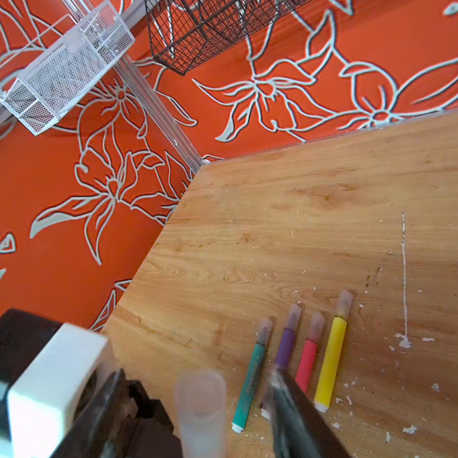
Q1. If the next step is backing off from the green pen @ (247, 395), which way, right or left in the camera image, should the gripper head?
A1. Left.

Q2. In standard image coordinates, where y grows downward, which of the green pen @ (247, 395) or the yellow pen @ (344, 305) has the smaller y value?
A2. The yellow pen.

Q3. Counting the green pen @ (247, 395) and the pink pen @ (317, 322), how many lie further left in the image than the pink pen @ (317, 322): none or one?
A3. One.

Q4. When handing tools across in bottom-to-top image order, which of the green pen @ (247, 395) or the pink pen @ (317, 322) passes over last?
A4. The pink pen.

Q5. Which direction, right or left, would a camera pan that heads away from the yellow pen @ (344, 305)?
A5. Left.

